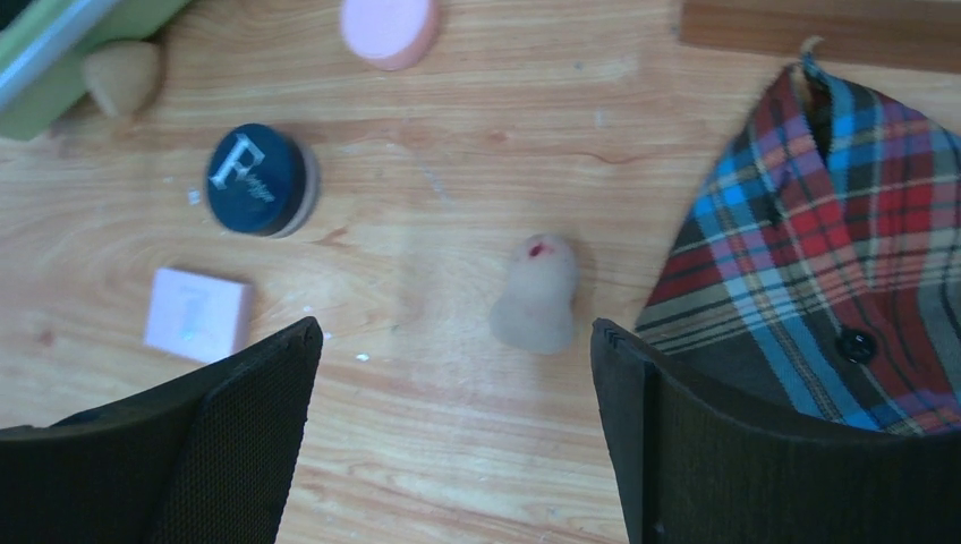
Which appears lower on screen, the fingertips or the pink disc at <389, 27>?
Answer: In the image, the fingertips appear lower than the pink disc at <389, 27>.
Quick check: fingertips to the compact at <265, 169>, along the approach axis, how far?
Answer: 13.5 centimeters forward.
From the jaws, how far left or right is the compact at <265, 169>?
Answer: 11.2 centimeters left, approximately.
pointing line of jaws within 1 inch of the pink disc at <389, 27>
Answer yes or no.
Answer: No
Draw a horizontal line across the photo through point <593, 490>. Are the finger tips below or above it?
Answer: The finger tips appear above point <593, 490> in the photo.
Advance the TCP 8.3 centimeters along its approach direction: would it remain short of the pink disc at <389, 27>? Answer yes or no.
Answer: Yes
